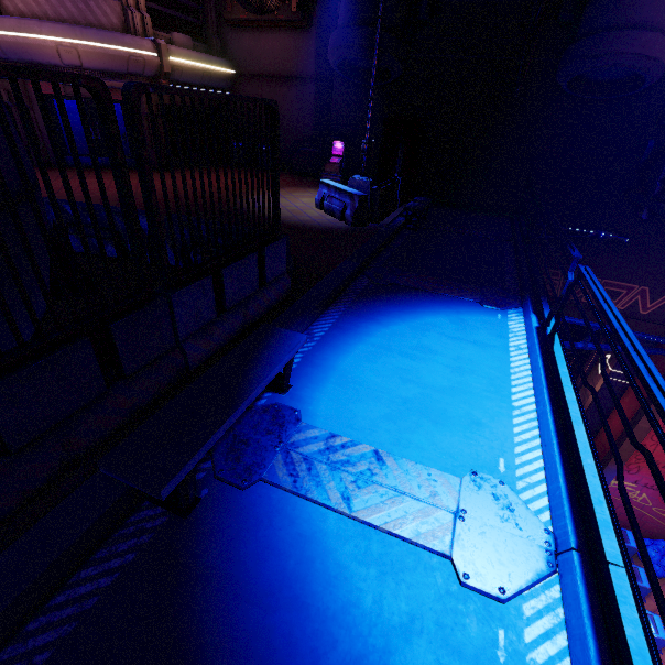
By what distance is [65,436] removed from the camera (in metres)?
2.93

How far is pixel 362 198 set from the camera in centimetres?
993

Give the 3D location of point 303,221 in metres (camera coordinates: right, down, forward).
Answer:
(-0.84, -3.24, 10.37)

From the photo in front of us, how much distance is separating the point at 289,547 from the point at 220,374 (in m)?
1.59

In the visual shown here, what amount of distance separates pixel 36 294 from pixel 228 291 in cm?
231

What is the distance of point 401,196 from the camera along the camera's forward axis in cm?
1304

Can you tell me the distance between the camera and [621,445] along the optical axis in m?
14.2

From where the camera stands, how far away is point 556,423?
3.82m

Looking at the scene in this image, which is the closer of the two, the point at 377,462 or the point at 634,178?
the point at 377,462

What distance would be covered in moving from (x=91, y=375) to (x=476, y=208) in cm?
1474

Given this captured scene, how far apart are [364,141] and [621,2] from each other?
711 cm

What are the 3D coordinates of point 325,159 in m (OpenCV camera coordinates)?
(-0.28, -7.41, 15.13)

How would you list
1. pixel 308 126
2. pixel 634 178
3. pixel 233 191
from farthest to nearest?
1. pixel 308 126
2. pixel 634 178
3. pixel 233 191

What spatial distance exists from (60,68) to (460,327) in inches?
650

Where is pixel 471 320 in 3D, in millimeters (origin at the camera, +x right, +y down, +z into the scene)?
(2412, -200, 6040)

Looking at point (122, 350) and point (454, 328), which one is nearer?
point (122, 350)

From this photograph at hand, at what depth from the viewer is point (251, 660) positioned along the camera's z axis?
2125 mm

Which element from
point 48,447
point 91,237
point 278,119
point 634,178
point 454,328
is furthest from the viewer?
point 634,178

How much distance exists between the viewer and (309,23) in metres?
15.7

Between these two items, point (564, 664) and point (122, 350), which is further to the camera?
point (122, 350)

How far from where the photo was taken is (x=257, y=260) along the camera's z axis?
200 inches

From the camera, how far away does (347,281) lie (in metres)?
6.96

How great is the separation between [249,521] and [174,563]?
573mm
